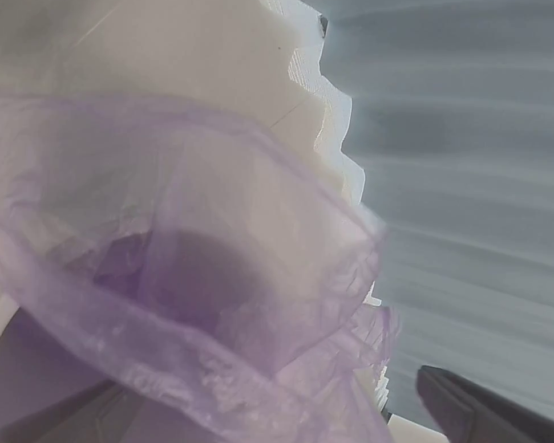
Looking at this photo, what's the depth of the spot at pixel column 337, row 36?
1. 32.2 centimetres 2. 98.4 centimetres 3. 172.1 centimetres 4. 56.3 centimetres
4
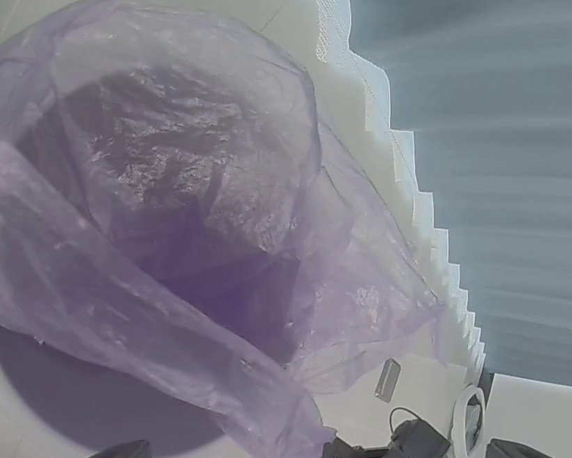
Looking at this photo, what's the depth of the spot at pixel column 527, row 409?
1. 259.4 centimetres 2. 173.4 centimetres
2
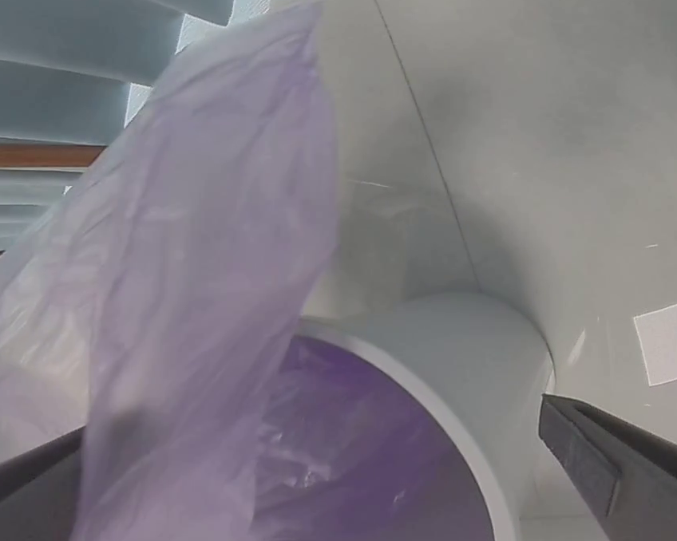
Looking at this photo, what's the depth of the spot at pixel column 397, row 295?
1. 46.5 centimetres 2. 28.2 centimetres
1
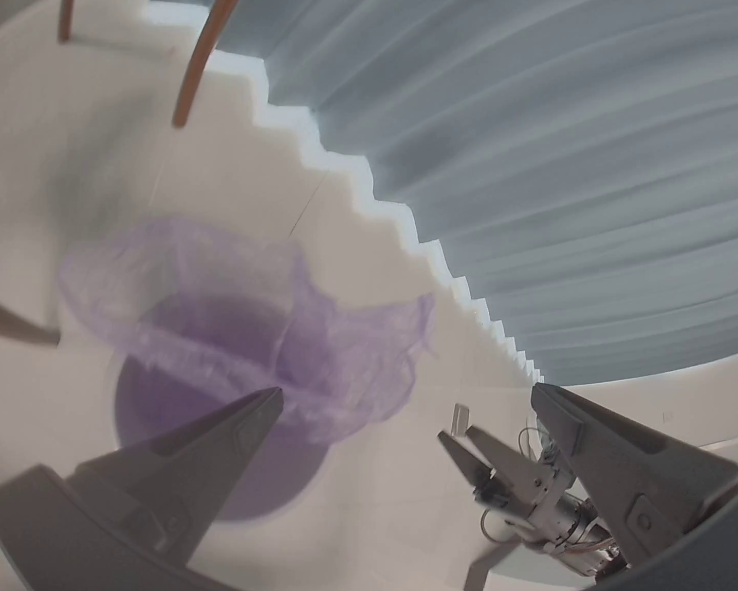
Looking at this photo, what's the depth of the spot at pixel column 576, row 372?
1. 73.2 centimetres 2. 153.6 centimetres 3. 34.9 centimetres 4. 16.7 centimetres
2
